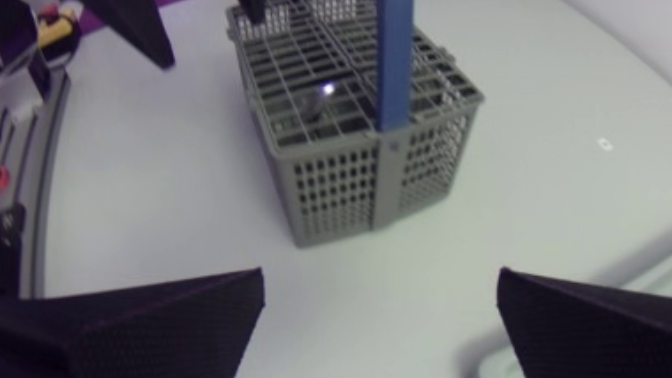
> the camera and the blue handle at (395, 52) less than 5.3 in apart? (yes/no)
No.
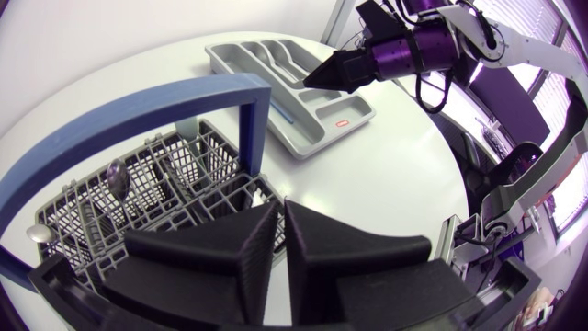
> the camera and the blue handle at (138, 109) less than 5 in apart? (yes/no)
Yes.
